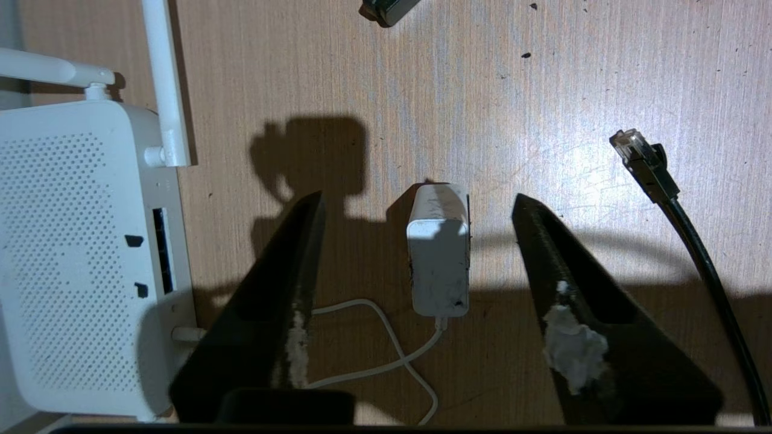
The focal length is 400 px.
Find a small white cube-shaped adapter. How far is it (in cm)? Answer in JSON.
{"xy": [438, 225], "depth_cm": 17.3}
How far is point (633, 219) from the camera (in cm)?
21.4
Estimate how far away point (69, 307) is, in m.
0.252
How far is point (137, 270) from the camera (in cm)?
23.8
